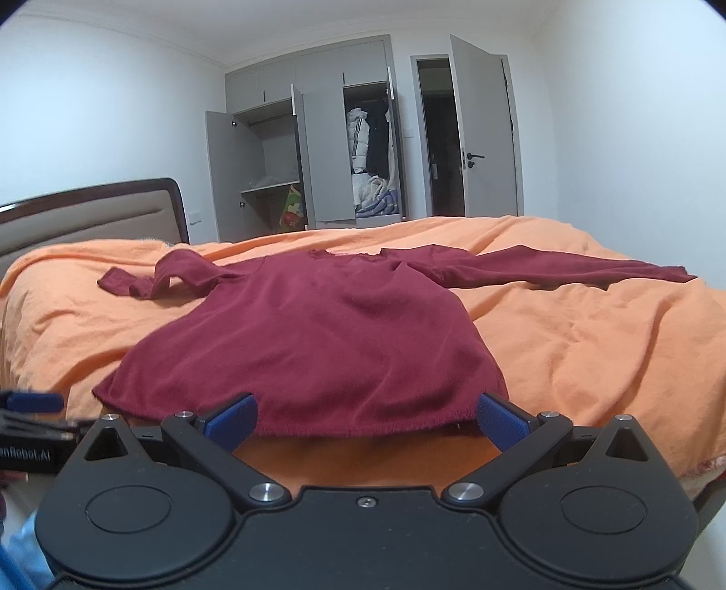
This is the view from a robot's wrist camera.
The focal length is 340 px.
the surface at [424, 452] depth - 0.17m
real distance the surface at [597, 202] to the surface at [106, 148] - 3.46m
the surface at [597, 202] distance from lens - 1.90m
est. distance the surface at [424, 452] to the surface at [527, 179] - 3.17m
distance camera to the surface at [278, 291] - 0.41m
